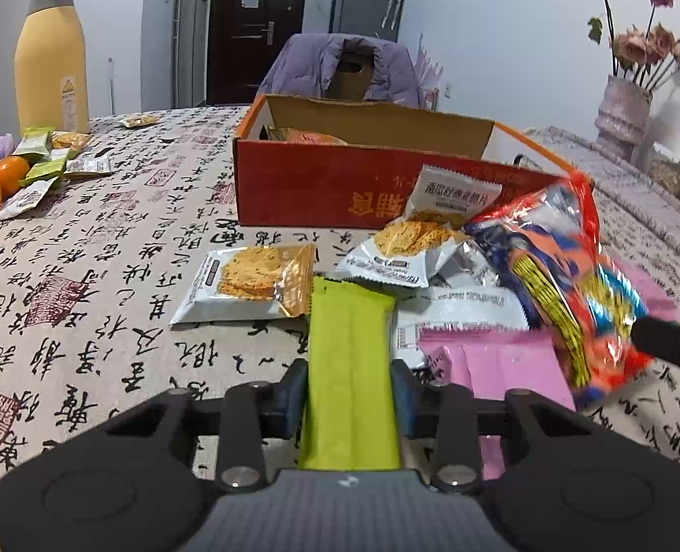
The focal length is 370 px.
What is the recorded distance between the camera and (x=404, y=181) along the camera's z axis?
272mm

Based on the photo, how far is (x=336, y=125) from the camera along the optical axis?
453 mm

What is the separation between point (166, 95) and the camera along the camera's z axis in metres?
2.836

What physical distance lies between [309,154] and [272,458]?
0.198 metres

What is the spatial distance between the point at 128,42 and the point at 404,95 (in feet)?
7.053

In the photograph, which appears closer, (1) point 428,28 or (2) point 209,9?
(1) point 428,28

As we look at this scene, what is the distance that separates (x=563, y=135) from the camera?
2.637 ft

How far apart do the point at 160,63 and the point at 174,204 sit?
311.8 centimetres

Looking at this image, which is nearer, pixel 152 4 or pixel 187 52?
pixel 152 4

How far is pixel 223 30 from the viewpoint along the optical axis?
367.4 cm

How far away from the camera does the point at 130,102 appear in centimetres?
220.2

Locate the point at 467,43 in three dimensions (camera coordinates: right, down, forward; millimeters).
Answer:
(651, -1211, 1569)

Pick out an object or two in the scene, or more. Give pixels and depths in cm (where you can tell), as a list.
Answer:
- calligraphy-print tablecloth (80, 270): 21.7 cm
- white cracker pouch (249, 285): 20.1 cm
- open red cardboard box (353, 185): 27.1 cm
- yellow bottle (53, 51)
- long lime-green foil snack packet (350, 358): 15.1 cm

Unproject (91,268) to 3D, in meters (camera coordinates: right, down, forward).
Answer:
(-0.177, -0.006, 0.220)

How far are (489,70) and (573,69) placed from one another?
1.873 ft

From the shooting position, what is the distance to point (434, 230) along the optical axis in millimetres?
230

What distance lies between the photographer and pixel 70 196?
306mm

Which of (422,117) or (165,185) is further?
(422,117)
